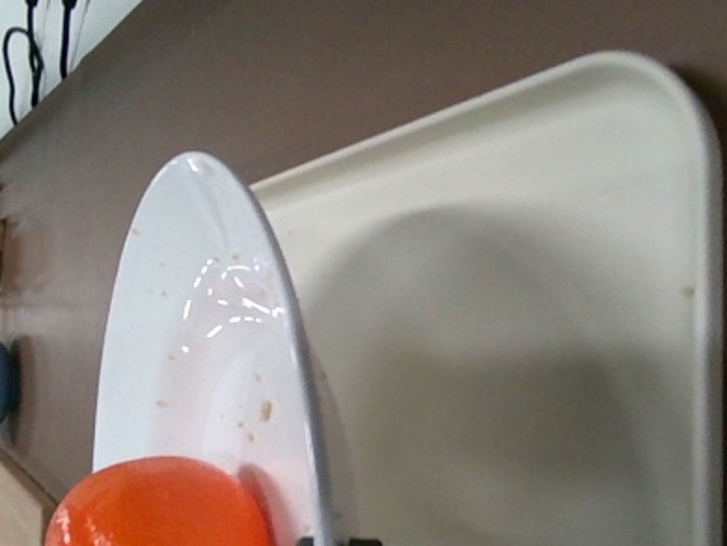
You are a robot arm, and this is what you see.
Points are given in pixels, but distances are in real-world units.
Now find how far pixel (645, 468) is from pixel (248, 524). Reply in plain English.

roughly 10.7 cm

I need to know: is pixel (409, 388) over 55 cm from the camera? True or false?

false

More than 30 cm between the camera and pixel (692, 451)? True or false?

false

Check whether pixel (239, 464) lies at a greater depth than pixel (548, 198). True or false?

true

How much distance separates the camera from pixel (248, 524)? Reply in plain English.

That's 19.8 cm.

